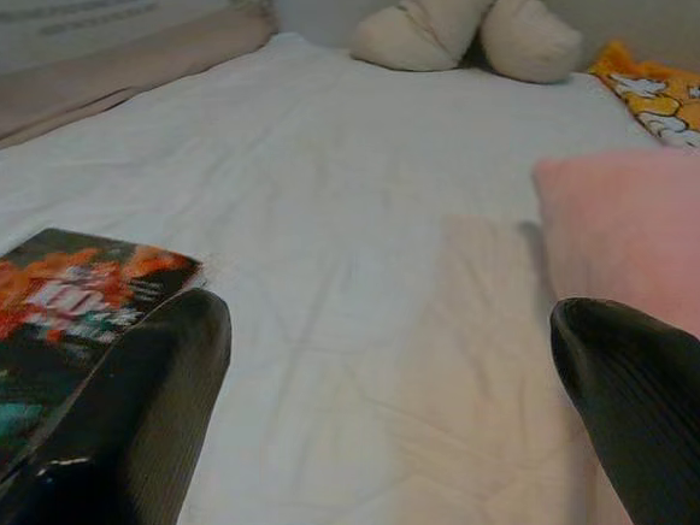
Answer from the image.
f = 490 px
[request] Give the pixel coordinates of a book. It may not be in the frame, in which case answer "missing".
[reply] x=42, y=320
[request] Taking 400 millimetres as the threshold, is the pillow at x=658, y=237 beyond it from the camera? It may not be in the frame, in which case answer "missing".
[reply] Nope.
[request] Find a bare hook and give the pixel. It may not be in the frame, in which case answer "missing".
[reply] missing
